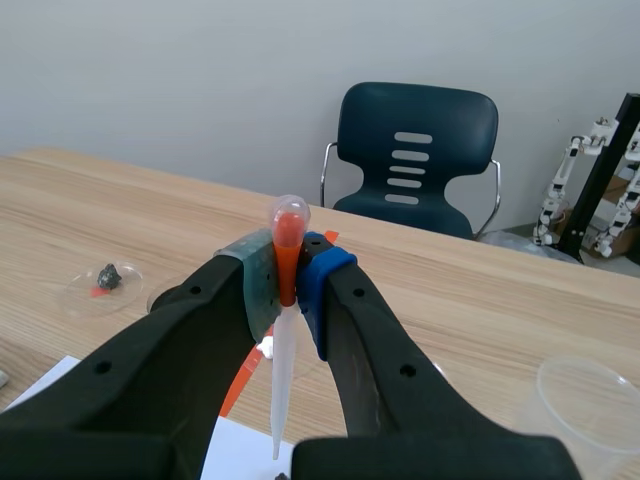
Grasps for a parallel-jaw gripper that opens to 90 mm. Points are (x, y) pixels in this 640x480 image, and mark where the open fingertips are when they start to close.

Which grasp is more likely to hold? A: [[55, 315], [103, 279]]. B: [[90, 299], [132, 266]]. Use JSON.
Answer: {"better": "B", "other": "finger_hits_object"}

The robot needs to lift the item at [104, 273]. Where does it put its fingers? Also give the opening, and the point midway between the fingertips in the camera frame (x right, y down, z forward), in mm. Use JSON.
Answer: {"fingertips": [[95, 290], [122, 272]], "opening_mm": 39, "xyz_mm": [-266, 53, 477]}

